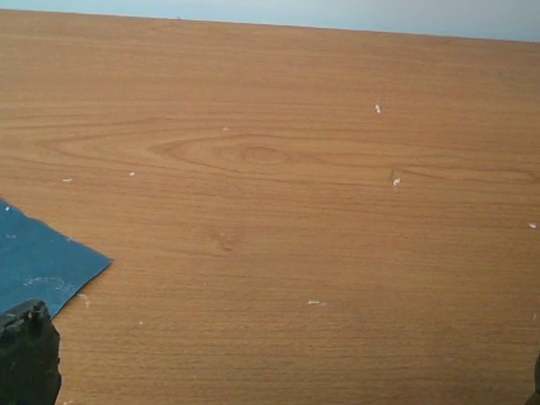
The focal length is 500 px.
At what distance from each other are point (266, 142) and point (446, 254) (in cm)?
12.8

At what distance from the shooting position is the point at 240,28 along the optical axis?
17.05 inches

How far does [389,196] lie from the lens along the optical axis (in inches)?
11.05

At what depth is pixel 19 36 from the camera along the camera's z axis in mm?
412

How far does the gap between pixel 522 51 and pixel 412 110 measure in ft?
0.519

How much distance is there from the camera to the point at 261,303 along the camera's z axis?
228 mm

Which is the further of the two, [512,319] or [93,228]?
[93,228]

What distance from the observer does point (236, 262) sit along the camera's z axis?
0.245m

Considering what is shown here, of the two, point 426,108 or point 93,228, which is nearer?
point 93,228

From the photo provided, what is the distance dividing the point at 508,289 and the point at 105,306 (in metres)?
0.186

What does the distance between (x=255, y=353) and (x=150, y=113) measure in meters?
0.187

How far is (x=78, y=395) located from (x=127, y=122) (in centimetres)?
17.9

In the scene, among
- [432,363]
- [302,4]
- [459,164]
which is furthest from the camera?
[302,4]

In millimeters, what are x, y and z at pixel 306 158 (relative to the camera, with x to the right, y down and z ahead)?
(22, -27, 303)

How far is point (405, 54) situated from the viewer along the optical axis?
0.408 m

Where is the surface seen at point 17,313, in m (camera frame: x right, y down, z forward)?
(-0.041, 0.018, 0.085)

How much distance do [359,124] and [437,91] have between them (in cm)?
8.1

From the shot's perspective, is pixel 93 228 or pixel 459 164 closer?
pixel 93 228

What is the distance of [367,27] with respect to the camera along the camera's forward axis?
45.0 cm

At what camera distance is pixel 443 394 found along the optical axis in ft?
0.654

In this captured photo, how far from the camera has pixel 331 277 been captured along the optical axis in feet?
0.788

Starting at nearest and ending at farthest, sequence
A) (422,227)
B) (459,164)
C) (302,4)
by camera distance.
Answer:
(422,227) → (459,164) → (302,4)

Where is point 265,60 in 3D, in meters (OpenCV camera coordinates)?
(-0.003, -0.113, 0.391)
